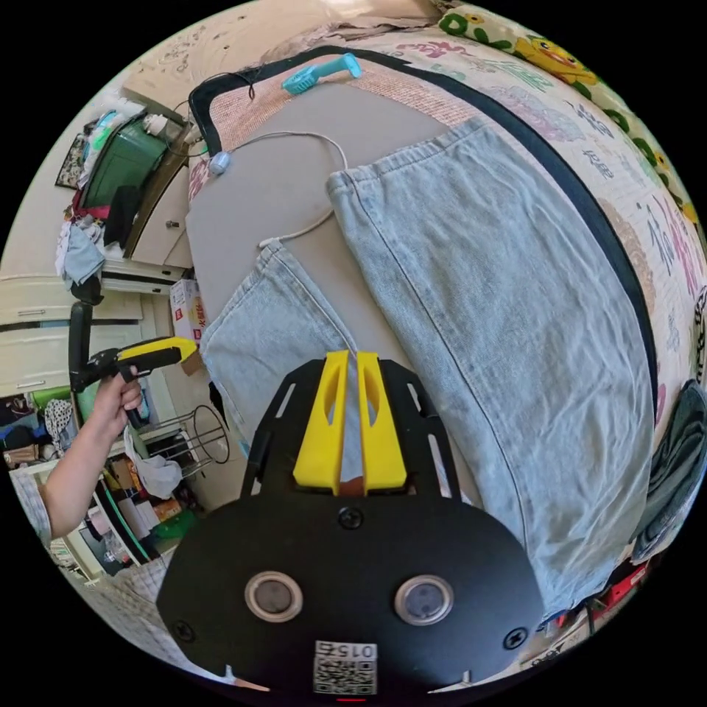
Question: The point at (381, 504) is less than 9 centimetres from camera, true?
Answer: Yep

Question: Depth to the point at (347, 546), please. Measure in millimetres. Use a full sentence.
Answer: Relative to the camera, the point at (347, 546) sits at a depth of 38 millimetres.

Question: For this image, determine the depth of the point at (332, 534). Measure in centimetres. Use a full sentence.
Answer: From the lens, the point at (332, 534) is about 4.1 centimetres away.

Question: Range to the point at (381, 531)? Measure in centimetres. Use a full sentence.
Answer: The point at (381, 531) lies at roughly 4.2 centimetres from the camera.

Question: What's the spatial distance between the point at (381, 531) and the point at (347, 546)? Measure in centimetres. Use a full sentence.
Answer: The actual distance between the point at (381, 531) and the point at (347, 546) is close to 0.9 centimetres.

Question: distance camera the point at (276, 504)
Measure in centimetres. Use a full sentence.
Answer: In this image, the depth of the point at (276, 504) is roughly 4.7 centimetres.

